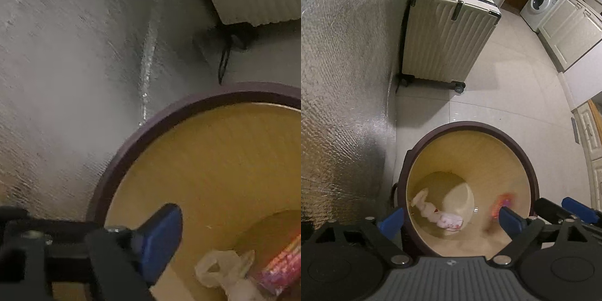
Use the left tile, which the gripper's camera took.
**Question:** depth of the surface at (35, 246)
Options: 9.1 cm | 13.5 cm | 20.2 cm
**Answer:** 9.1 cm

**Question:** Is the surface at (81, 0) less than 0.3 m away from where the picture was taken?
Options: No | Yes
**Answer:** No

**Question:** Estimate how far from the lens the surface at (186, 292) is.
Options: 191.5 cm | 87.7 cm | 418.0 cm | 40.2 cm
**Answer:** 40.2 cm

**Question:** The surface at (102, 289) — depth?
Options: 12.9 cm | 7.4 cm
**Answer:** 7.4 cm

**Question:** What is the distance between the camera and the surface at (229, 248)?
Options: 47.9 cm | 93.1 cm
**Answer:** 47.9 cm

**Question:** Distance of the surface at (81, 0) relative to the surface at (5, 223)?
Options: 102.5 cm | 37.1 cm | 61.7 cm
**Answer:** 37.1 cm

